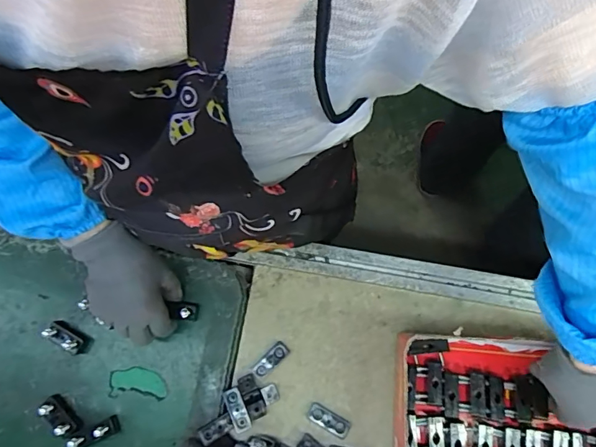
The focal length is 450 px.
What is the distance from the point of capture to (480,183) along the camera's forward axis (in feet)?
4.473

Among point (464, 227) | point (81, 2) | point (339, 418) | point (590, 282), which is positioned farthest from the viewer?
point (464, 227)

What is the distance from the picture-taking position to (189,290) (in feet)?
1.871

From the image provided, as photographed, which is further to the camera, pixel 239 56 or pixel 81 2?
pixel 239 56

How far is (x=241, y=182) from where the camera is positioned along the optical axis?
29.2cm

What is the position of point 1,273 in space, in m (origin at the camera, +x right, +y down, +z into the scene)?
(-0.388, 0.065, 0.588)

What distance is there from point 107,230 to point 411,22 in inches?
14.36

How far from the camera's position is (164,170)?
0.946 ft

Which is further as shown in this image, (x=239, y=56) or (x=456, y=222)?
(x=456, y=222)

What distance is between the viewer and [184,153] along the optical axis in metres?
0.268

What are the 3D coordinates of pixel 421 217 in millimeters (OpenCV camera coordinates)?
(395, -19, 1431)

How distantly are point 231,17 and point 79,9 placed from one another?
6.3cm

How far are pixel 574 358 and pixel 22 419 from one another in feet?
1.978

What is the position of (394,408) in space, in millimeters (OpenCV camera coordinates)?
(115, 220, 534)

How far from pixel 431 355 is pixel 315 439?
171 millimetres

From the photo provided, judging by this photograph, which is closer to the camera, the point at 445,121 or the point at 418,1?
the point at 418,1

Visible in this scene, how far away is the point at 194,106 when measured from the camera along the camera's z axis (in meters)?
0.235

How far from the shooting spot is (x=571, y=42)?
235 mm

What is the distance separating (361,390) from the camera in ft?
1.777

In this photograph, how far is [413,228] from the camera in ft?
4.708

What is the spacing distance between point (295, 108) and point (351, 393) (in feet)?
1.297

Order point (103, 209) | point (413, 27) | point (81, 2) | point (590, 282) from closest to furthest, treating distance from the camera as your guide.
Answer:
1. point (81, 2)
2. point (413, 27)
3. point (590, 282)
4. point (103, 209)

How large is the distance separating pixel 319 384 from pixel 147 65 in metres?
0.439
